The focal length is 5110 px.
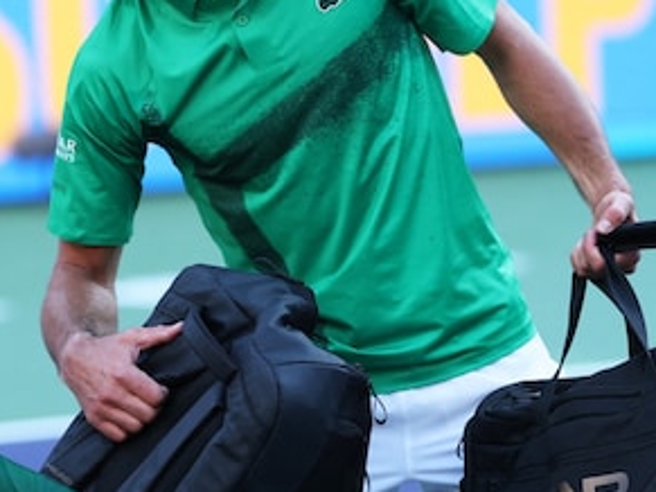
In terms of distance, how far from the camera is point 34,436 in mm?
18710

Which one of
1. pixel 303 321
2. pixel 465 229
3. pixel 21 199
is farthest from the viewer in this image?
pixel 21 199

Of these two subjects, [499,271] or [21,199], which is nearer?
[499,271]

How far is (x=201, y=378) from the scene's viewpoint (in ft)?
26.1

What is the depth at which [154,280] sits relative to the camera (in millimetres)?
23790

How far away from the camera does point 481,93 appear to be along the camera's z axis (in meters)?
29.5

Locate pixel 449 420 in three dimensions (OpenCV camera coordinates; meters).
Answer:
(0.22, 0.32, 9.38)

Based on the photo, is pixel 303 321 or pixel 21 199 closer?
pixel 303 321

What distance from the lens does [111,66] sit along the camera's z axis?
360 inches

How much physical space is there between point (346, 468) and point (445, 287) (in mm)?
1688

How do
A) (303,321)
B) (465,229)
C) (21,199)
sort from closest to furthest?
(303,321) → (465,229) → (21,199)

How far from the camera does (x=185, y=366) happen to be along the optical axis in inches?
315

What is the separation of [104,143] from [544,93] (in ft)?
2.69

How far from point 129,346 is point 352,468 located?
62 centimetres

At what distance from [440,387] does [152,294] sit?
13.8 m

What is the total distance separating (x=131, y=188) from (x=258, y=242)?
30 centimetres

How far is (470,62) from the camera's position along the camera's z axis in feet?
94.8

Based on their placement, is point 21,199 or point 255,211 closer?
point 255,211

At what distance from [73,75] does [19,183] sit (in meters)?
19.2

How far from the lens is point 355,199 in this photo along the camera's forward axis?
9157mm

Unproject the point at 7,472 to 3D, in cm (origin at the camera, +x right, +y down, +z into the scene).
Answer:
(-44, 31, 702)

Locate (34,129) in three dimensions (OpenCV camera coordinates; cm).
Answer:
(-163, -64, 2836)

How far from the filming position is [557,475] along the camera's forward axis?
8.19 metres
